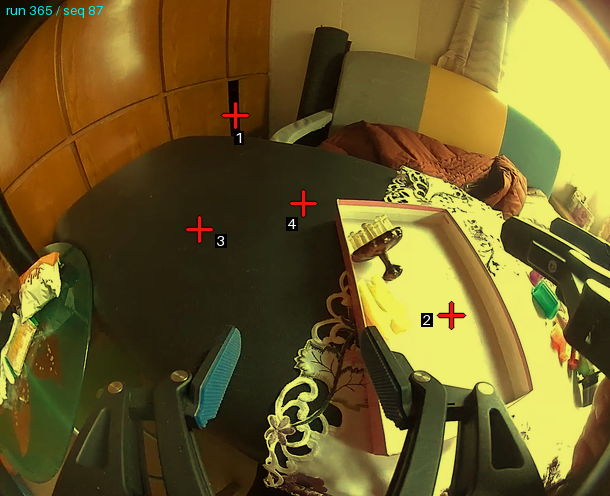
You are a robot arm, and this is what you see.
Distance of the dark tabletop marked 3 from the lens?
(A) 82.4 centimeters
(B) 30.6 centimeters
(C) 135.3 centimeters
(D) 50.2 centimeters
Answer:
(B) 30.6 centimeters
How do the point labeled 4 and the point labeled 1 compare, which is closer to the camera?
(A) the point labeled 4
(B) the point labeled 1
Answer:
(A) the point labeled 4
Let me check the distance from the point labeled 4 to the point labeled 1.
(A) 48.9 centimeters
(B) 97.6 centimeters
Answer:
(B) 97.6 centimeters
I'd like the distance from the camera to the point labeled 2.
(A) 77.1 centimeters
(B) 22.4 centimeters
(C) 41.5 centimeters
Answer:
(B) 22.4 centimeters
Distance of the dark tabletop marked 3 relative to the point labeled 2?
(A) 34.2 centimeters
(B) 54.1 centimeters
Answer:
(A) 34.2 centimeters
